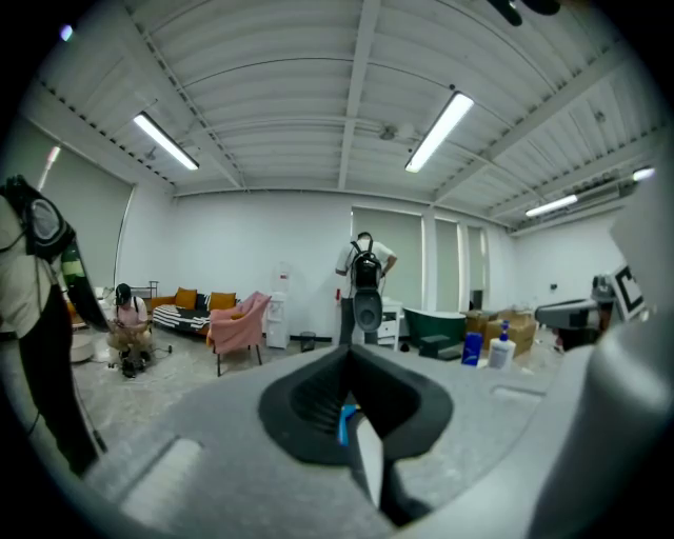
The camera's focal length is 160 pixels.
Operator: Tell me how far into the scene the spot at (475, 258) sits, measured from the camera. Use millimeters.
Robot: 3252
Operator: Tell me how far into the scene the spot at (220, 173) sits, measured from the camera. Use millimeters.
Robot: 2246
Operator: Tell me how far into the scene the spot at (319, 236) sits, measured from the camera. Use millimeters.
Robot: 2780
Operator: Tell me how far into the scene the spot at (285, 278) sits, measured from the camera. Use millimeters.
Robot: 2357
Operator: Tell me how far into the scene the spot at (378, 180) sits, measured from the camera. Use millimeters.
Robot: 2629
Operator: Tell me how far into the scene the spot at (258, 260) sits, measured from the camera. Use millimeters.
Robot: 2601
